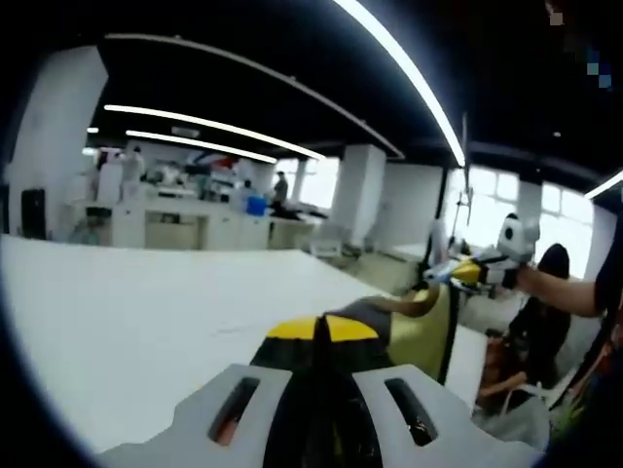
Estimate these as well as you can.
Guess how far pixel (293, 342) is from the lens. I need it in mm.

It's roughly 81 millimeters from the lens.

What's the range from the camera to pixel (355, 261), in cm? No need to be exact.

Approximately 391 centimeters.

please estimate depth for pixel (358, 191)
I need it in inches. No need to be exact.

Somewhere near 167 inches.

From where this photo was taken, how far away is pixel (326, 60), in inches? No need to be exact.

About 78 inches from the camera.

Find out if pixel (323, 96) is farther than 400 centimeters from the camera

Nope.

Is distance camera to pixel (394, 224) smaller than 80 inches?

Nope.

